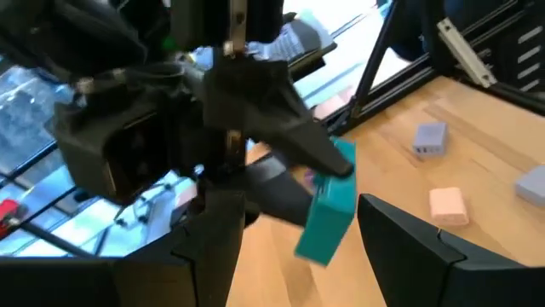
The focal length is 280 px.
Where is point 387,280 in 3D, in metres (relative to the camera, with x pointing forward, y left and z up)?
(0.082, -0.034, -0.037)

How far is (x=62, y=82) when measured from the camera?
0.567ft

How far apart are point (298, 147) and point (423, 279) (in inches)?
2.95

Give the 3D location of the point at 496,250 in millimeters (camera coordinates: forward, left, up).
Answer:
(328, -267, -113)

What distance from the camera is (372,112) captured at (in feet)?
2.02

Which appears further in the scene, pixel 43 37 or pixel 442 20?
pixel 442 20

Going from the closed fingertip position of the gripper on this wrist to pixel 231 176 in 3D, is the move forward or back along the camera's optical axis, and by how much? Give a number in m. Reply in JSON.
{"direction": "forward", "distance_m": 0.071}

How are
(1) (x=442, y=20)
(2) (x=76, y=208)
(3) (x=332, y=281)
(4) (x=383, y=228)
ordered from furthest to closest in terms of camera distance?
(2) (x=76, y=208), (1) (x=442, y=20), (3) (x=332, y=281), (4) (x=383, y=228)

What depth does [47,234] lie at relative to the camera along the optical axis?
2.41 meters

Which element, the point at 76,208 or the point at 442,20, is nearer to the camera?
the point at 442,20

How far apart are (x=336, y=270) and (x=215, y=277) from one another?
1.268 feet

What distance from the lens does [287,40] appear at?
1.01 m

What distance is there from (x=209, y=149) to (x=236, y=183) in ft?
0.09

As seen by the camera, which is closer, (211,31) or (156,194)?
(211,31)

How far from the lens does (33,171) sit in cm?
353.0

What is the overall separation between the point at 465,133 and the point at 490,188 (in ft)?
0.39

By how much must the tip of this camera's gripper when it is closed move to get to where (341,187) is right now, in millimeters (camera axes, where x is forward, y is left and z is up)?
(6, -18, 6)

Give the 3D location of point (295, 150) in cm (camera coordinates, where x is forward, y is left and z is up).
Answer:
(13.0, -0.9, 0.3)

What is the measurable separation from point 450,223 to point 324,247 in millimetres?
344

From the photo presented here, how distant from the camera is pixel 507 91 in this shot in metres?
0.47

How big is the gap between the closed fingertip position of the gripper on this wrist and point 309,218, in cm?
0.9

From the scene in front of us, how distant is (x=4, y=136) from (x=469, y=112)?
4529mm

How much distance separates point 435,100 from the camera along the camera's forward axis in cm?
55.6

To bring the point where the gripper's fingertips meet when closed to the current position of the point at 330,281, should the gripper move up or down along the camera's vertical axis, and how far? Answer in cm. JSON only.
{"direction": "down", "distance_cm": 16.7}

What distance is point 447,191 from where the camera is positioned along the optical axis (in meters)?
0.38

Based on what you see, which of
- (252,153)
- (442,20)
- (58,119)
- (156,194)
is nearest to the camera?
(58,119)

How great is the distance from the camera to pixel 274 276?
18.34 inches
